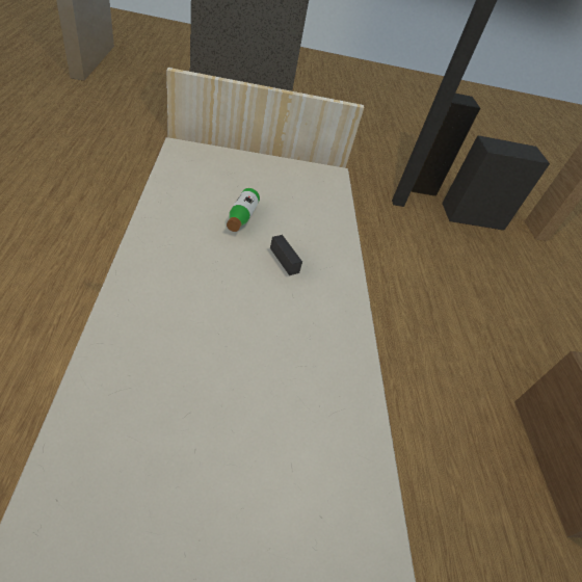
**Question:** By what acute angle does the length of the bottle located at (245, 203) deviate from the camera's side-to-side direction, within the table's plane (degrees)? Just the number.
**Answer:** 76

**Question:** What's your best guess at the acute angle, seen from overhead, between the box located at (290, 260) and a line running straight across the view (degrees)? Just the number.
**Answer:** 61

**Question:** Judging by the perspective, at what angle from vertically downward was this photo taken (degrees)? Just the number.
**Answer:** 45

